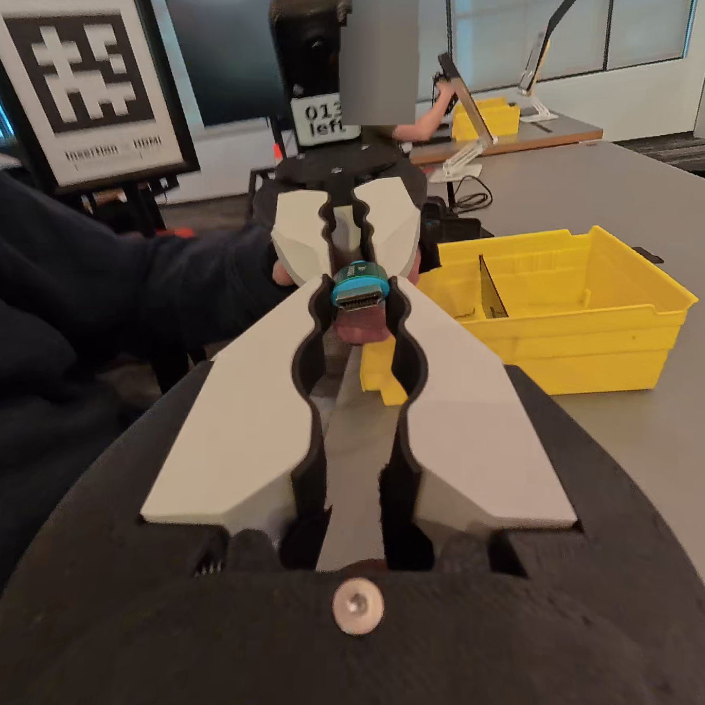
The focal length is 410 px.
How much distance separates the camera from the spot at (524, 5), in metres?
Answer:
The camera is 3.823 m from the spot at (524, 5).
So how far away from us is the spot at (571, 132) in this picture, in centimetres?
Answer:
About 157.3 cm.
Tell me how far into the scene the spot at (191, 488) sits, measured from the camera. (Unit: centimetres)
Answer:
6.9 cm or so.
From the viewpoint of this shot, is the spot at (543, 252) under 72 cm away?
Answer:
yes
